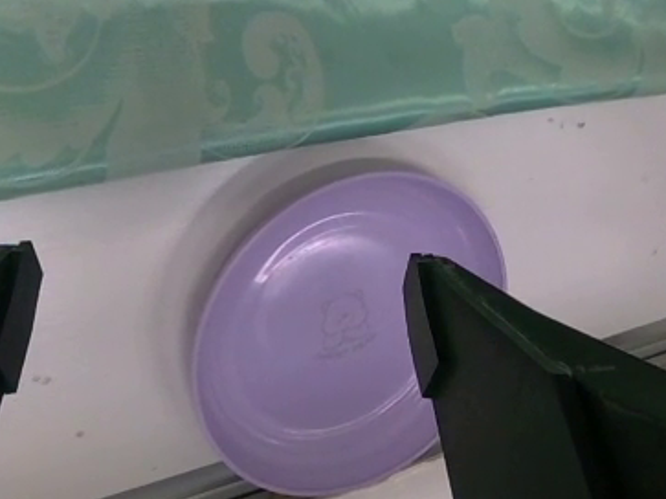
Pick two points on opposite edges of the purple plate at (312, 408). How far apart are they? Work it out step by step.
Real span ≈ 19.5 cm
Edges: (271, 490), (406, 173)
Apparent span = √((406 - 271)² + (490 - 173)²) = 345 px
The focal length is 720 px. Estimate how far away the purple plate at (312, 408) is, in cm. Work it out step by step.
Depth = focal length · real span / apparent span = 720 · 19.5 / 345 = 40.7 cm
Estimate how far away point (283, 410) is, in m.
0.417
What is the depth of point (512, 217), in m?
0.451
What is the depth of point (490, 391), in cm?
10.5
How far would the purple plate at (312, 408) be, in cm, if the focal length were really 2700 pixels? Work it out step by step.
Depth = focal length · real span / apparent span = 2700 · 19.5 / 345 = 152.6 cm
